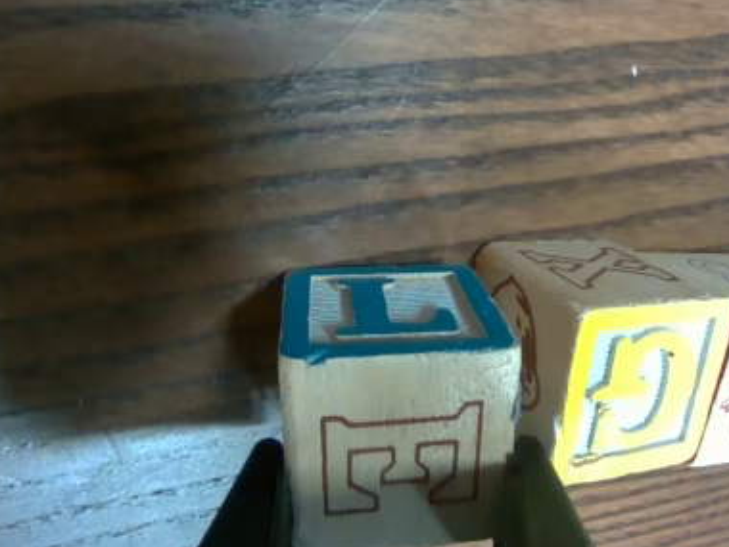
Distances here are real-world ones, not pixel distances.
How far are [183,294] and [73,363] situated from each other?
0.019m

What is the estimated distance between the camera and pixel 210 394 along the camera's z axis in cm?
10.4

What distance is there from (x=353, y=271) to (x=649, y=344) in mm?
45

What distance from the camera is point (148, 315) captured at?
0.097 meters

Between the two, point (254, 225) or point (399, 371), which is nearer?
point (399, 371)

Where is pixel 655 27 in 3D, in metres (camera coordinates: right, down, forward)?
(0.051, -0.043, 0.106)

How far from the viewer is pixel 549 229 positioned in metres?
0.114

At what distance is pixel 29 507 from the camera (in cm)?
10.1

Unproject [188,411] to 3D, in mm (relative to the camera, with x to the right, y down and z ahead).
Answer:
(-29, 23, 104)

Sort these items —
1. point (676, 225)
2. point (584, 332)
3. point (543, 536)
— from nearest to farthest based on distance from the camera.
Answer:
point (543, 536) → point (584, 332) → point (676, 225)

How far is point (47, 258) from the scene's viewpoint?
89mm

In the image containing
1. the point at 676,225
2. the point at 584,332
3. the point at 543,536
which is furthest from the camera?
the point at 676,225

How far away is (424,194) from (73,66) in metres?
0.055

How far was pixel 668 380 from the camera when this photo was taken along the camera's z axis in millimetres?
92

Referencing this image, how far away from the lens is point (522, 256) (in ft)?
0.343

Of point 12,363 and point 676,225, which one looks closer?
point 12,363

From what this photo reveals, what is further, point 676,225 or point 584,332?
point 676,225

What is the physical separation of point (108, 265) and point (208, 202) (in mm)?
17

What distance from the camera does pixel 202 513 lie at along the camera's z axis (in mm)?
112

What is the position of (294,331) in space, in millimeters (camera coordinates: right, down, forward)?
(-9, 7, 80)

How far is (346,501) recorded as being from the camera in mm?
75

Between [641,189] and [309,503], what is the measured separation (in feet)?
0.276

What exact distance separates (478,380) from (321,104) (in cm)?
4.7
